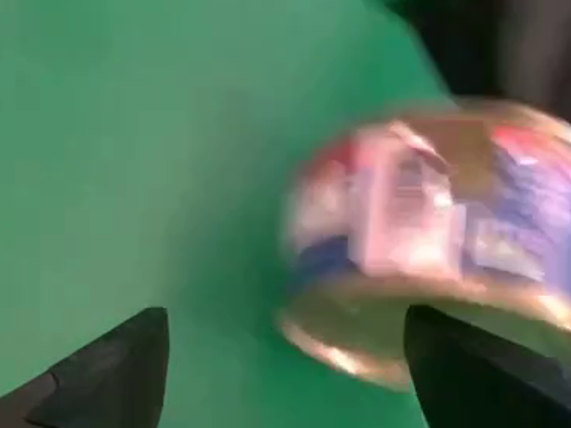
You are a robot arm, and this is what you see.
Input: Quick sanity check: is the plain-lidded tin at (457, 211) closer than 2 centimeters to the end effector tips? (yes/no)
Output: no
